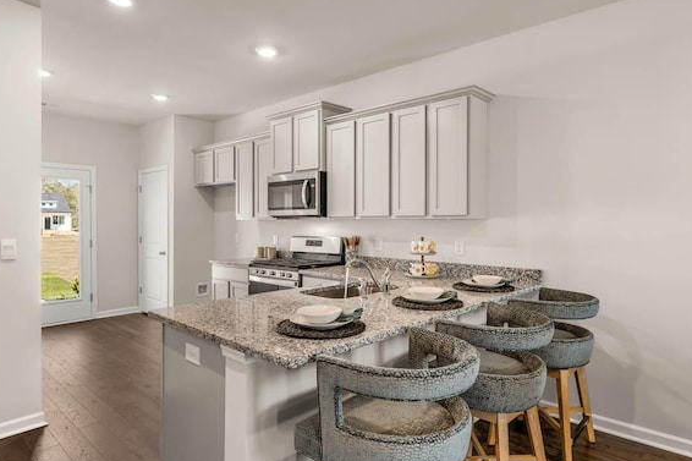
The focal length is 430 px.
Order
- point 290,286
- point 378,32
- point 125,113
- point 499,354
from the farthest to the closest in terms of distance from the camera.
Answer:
point 125,113, point 290,286, point 378,32, point 499,354

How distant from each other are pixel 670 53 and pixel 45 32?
4.33m

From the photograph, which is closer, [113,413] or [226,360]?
[226,360]

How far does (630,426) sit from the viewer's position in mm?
2817

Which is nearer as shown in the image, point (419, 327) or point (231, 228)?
point (419, 327)

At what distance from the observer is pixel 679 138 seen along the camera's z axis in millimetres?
2652

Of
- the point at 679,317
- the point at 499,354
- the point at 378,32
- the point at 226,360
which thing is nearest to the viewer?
the point at 226,360

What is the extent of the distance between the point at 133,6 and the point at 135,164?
13.3 feet

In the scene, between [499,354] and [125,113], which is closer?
[499,354]

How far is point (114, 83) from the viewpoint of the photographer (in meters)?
4.44

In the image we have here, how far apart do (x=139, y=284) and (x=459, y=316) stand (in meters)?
5.63

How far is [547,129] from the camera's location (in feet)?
10.3

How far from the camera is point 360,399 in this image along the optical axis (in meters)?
1.70

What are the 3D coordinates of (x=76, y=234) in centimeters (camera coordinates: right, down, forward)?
(-374, 5, 588)

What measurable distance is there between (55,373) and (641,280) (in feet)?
15.3

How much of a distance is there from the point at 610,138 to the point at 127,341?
4993 millimetres

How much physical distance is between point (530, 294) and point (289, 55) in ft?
8.92

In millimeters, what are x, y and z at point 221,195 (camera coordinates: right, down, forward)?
(-1756, -501, 6054)

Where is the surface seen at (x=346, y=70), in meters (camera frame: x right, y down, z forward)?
(0.00, -1.51, 4.06)

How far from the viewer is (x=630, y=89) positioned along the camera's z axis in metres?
2.82

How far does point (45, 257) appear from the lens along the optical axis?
5665mm

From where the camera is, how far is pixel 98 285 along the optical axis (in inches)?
239

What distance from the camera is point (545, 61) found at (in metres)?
3.15
